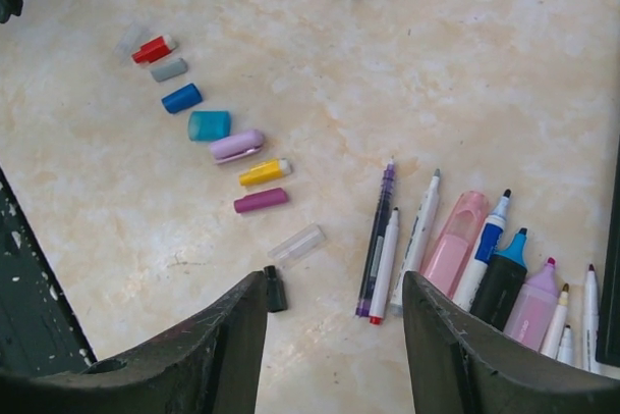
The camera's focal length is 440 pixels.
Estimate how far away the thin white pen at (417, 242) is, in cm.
32.6
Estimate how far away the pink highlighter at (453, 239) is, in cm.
29.8
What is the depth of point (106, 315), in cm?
34.4
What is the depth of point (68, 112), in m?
0.409
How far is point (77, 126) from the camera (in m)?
0.402
